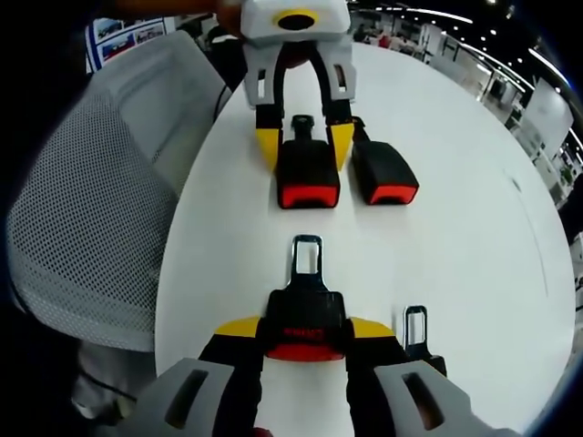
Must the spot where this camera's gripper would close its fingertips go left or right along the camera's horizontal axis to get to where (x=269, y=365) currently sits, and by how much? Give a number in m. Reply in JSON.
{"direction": "left", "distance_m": 0.025}

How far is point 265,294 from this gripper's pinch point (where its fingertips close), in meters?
0.033

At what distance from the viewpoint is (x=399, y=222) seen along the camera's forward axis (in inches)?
6.65

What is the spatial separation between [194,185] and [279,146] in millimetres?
104

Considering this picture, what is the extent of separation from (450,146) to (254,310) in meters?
0.382

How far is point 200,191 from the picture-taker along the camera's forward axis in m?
0.186

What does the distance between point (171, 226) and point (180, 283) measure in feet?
0.204

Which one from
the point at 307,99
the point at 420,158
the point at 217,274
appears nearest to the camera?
the point at 217,274

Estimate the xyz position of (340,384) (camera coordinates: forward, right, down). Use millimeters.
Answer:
(106, 32, 118)

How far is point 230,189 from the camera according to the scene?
0.187 metres

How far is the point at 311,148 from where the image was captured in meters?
0.173

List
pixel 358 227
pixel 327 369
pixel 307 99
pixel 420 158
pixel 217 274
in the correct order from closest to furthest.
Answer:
pixel 327 369 → pixel 217 274 → pixel 358 227 → pixel 420 158 → pixel 307 99

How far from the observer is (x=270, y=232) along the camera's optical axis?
16.4 centimetres

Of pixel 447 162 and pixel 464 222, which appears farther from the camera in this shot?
pixel 447 162

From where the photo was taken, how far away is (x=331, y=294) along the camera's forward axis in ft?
0.389

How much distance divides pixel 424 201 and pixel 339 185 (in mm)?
110

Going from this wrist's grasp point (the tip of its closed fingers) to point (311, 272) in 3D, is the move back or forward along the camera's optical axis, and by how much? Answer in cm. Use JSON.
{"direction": "forward", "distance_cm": 2.1}

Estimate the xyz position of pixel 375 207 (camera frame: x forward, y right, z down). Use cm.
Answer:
(17.6, 7.6, -1.9)

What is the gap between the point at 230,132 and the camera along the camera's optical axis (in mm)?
235

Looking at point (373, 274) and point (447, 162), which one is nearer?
point (373, 274)

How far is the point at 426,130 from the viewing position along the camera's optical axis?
0.838 ft

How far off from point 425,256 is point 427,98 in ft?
1.580

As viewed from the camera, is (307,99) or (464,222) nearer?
(464,222)

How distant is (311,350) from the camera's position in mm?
98

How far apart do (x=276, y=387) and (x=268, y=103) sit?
0.229 m

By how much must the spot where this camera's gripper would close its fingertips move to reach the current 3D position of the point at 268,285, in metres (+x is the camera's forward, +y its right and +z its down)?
(0.018, -0.027, -0.016)

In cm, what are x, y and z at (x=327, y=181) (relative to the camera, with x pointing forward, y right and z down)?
(15.3, 2.4, -3.6)
